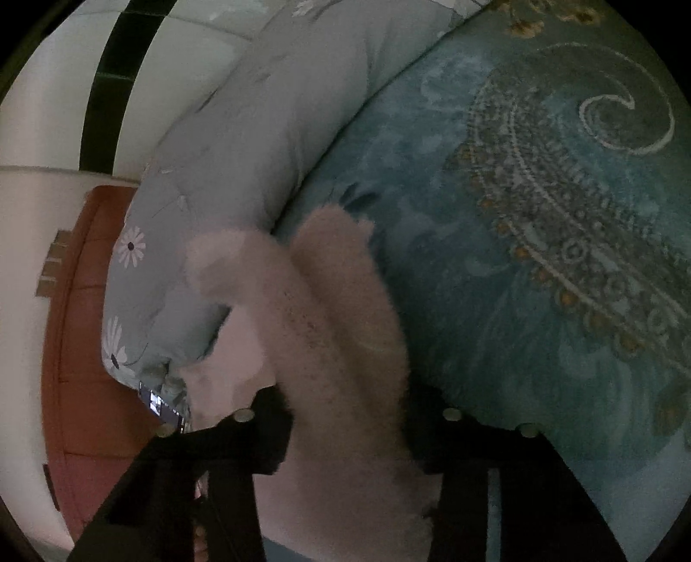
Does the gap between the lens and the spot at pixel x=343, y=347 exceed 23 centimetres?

Nope.

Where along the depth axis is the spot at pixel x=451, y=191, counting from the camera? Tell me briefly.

I'd estimate 12.5 centimetres.

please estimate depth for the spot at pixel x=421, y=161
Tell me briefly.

The depth is 13.9 centimetres.

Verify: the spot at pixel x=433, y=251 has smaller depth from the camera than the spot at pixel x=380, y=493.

Nope.

